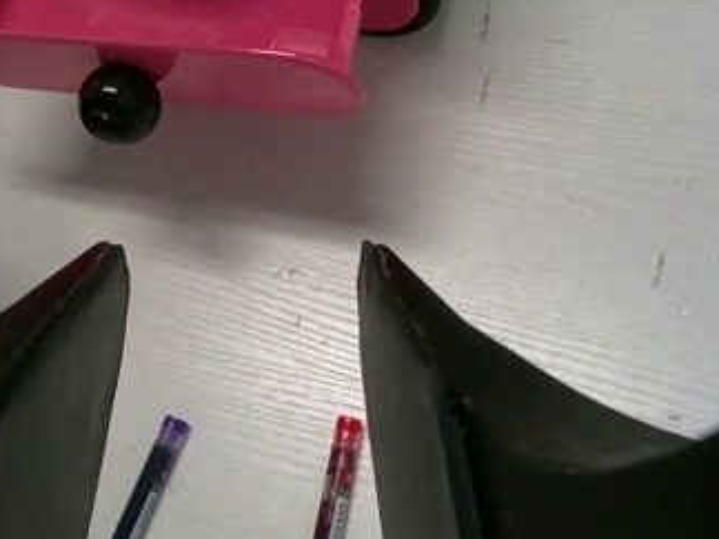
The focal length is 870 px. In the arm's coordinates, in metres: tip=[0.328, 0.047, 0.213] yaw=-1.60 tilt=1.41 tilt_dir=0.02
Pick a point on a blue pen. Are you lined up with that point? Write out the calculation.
Blue pen: pixel (171, 438)
Spot straight below the gripper: (392, 473)
Offset right in the image ≈ -0.085 m
Offset up in the image ≈ 0.016 m
Image right, in the arm's axes = (cos(yaw), sin(yaw)) = (cos(-1.60), sin(-1.60)) = (-0.029, -1.000)
Image up, in the arm's axes = (-sin(yaw), cos(yaw)) = (1.000, -0.029)
Move = offset right × image right + offset up × image up = -0.085 × (-0.029, -1.000) + 0.016 × (1.000, -0.029) = (0.018, 0.085) m
Goal = tip + move = (0.328, 0.047) + (0.018, 0.085) = (0.346, 0.132) m
Distance to move = √(0.018² + 0.085²) = 0.087 m
Lined up (within 0.02 m)? 0.087 ≥ 0.02, so no
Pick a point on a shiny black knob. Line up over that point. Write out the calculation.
Shiny black knob: pixel (123, 100)
Spot straight below the gripper: (392, 473)
Offset right in the image ≈ -0.078 m
Offset up in the image ≈ 0.115 m
Image right, in the arm's axes = (cos(yaw), sin(yaw)) = (cos(-1.60), sin(-1.60)) = (-0.029, -1.000)
Image up, in the arm's axes = (-sin(yaw), cos(yaw)) = (1.000, -0.029)
Move = offset right × image right + offset up × image up = -0.078 × (-0.029, -1.000) + 0.115 × (1.000, -0.029) = (0.117, 0.075) m
Goal = tip + move = (0.328, 0.047) + (0.117, 0.075) = (0.445, 0.122) m
Distance to move = √(0.117² + 0.075²) = 0.139 m
Lined up before the move (within 0.02 m)? 0.139 ≥ 0.02, so no
